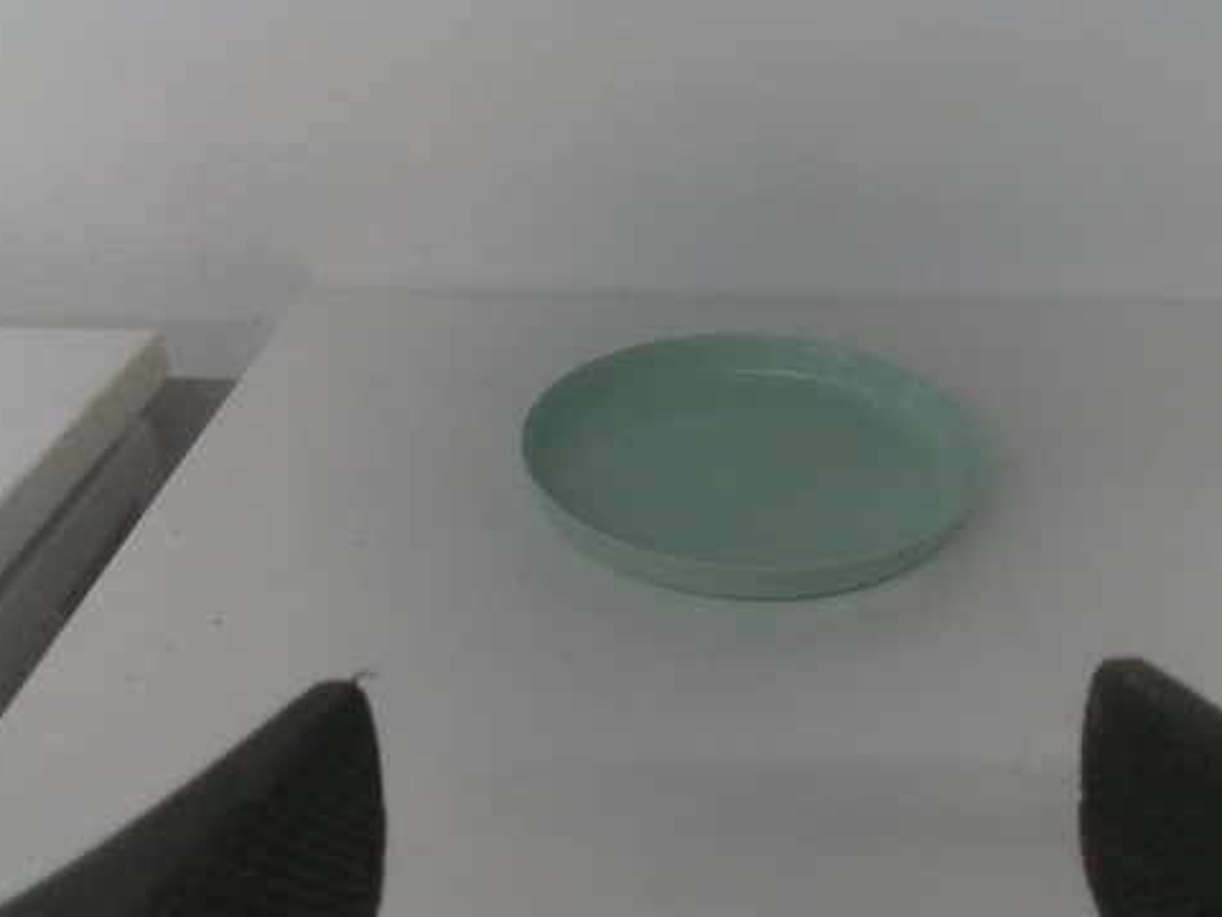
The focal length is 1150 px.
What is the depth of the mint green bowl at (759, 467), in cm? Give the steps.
Actual size ≈ 18.3 cm
Opposite edges: (528, 466), (986, 466)
Size in the image = 986 - 528 = 458 px
Depth = focal length × actual size / size in the image = 1150 × 18.3 / 458 = 45.9 cm
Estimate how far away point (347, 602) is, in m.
0.402
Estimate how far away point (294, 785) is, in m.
0.096
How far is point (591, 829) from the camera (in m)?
0.318
